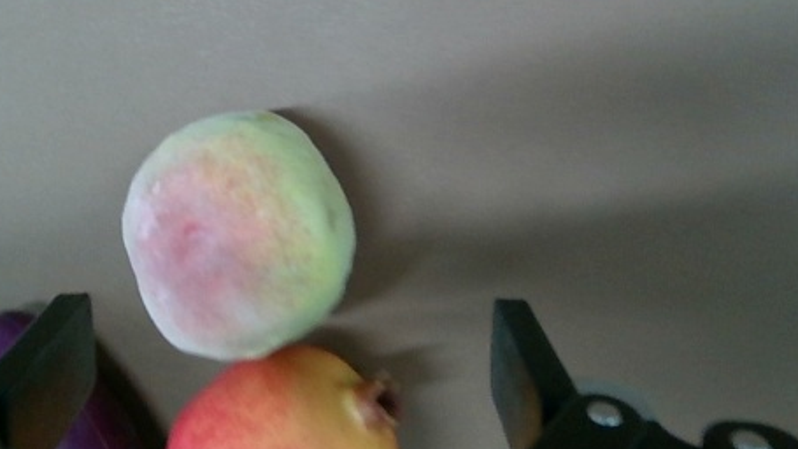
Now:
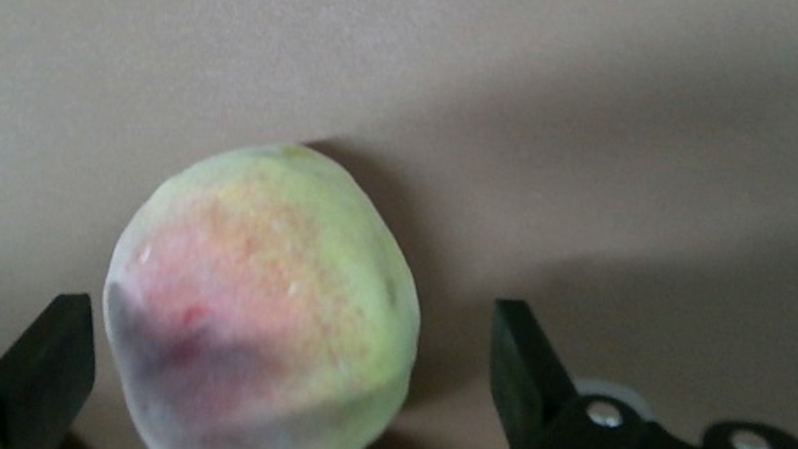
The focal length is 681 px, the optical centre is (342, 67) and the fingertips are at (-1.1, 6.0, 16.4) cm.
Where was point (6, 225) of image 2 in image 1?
[36, 168]
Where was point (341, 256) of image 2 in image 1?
[295, 192]
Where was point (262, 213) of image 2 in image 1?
[240, 160]
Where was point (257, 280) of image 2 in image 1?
[235, 207]
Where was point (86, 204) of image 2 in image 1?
[103, 152]
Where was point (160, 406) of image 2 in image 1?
[166, 291]
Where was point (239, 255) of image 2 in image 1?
[223, 189]
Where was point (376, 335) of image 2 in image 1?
[318, 247]
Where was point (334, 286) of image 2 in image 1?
[289, 212]
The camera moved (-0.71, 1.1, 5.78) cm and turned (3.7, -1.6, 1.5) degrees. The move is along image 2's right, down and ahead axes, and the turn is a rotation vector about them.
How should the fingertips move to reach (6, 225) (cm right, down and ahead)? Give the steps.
In image 1: (36, 168)
Lens distortion: small
Corrected for the turn = (36, 168) rotated by (-3.7, 1.6, -1.5) degrees = (58, 220)
Disparity in x = 58 - 6 = 52 px
Pixels from centre = 58 - 342 = -284 px
Depth = (focal length * move right - pixels from centre * move ahead) / disparity = (681 * (-0.71) - (-284) * 5.78) / 52 = (-483.51 - (-1641.52)) / 52 = 1158.01 / 52 = 22.3 cm
Right of the camera = (x - centre x) * depth / focal length = (6 - 342) * 22.3 / 681 = -11.0 cm
Down from the camera = (y - centre y) * depth / focal length = (225 - 67) * 22.3 / 681 = 5.2 cm
From the fingertips = (right, down, depth) - fingertips = (-11.0, 5.2, 22.3) - (-1.1, 6.0, 16.4) = (-9.9, -0.8, 5.9) cm
Would the fingertips close on that exact spot? no
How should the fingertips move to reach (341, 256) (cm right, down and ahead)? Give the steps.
In image 1: (295, 192)
Lens distortion: small
Corrected for the turn = (295, 192) rotated by (-3.7, 1.6, -1.5) degrees = (317, 239)
Disparity in x = 317 - 341 = -24 px
Pixels from centre = 317 - 342 = -25 px
Depth = (focal length * move right - pixels from centre * move ahead) / disparity = (681 * (-0.71) - (-25) * 5.78) / (-24) = (-483.51 - (-144.5)) / (-24) = -339.01 / (-24) = 14.1 cm
Right of the camera = (x - centre x) * depth / focal length = (341 - 342) * 14.1 / 681 = 0.0 cm
Down from the camera = (y - centre y) * depth / focal length = (256 - 67) * 14.1 / 681 = 3.9 cm
From the fingertips = (right, down, depth) - fingertips = (0.0, 3.9, 14.1) - (-1.1, 6.0, 16.4) = (1.1, -2.1, -2.3) cm
Would the fingertips close on that exact spot? no
